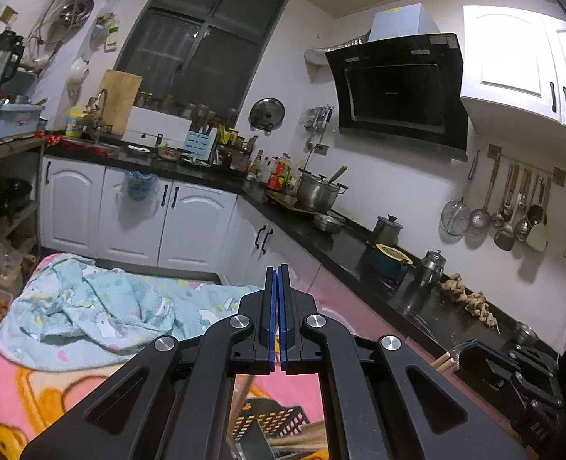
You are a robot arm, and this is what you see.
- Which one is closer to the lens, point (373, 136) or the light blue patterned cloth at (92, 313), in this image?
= light blue patterned cloth at (92, 313)
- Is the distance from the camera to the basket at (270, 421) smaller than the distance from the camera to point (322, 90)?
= Yes
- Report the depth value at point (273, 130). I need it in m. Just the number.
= 1.92
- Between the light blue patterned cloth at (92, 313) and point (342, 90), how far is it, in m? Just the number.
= 1.61
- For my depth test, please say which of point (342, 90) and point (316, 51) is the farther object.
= point (316, 51)
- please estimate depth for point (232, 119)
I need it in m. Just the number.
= 1.75
